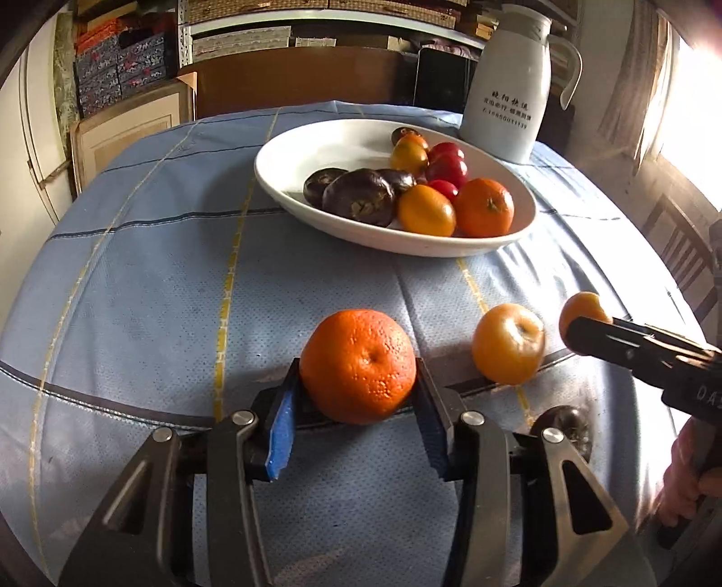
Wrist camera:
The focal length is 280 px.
Is the separation between pixel column 308, row 309 and the camera under 9 centimeters? Answer yes or no.

No.

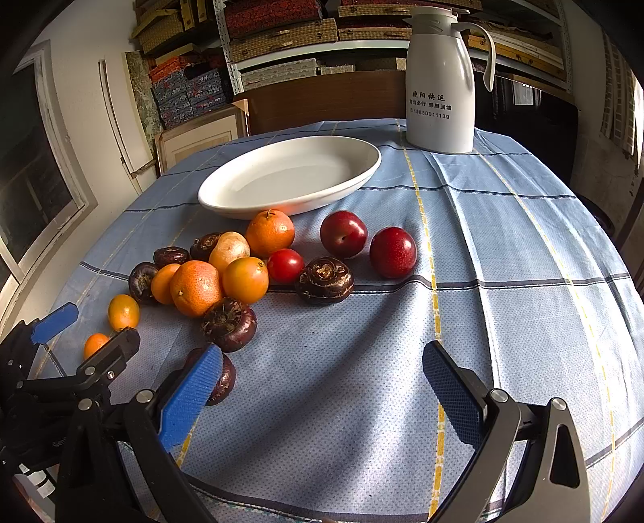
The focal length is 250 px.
Is the separation between pixel column 273, row 213 and the camera under 40 centimeters? Answer yes or no.

Yes.

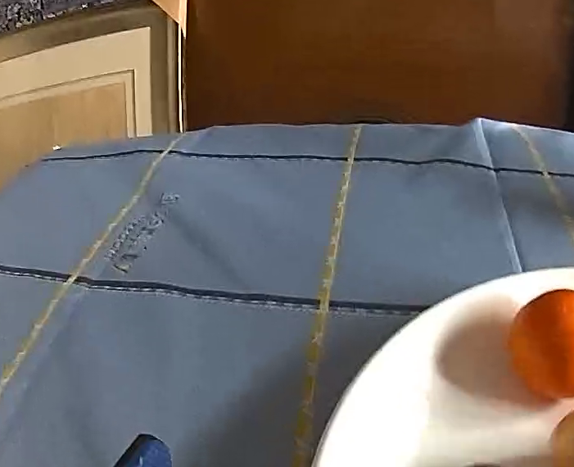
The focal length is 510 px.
Is the separation between pixel column 282, row 165 and the camera under 52 centimeters? Answer yes or no.

Yes.

